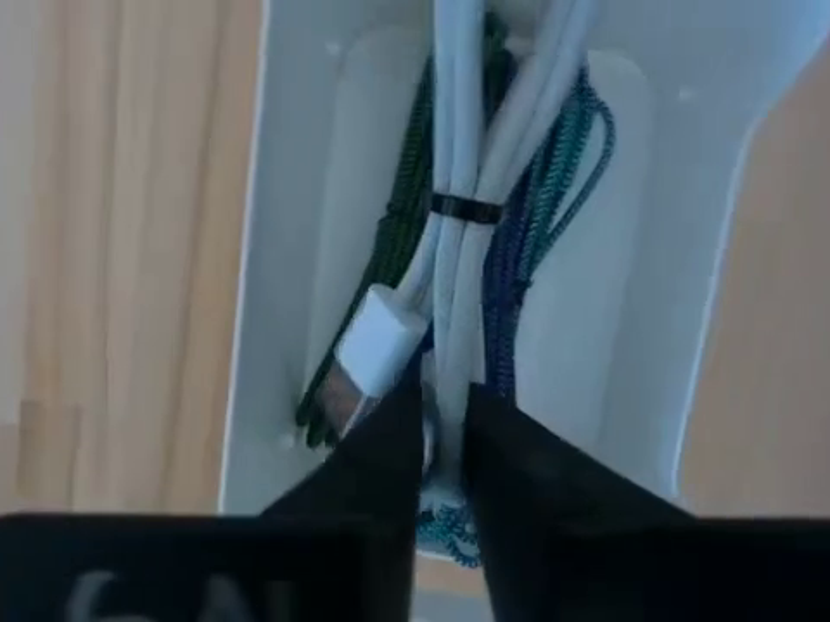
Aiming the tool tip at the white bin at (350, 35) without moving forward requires 3 centimeters left and 8 centimeters up.
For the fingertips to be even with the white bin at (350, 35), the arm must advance 13 centimeters.
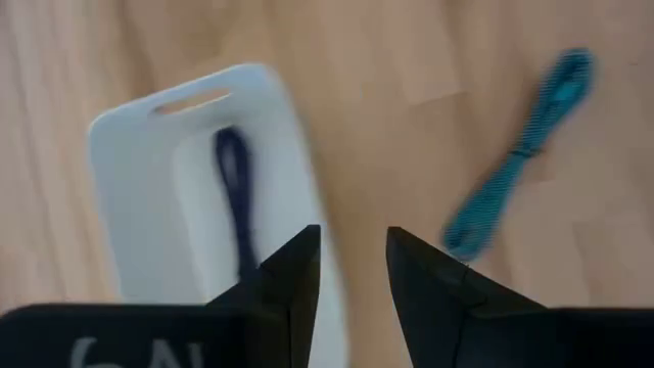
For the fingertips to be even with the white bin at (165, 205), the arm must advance 15 centimeters.
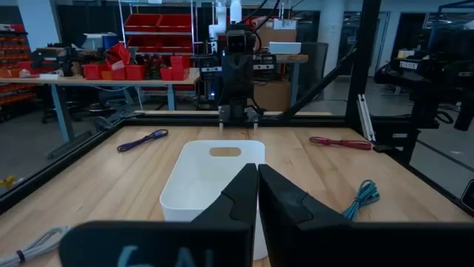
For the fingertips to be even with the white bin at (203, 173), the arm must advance 30 centimeters.
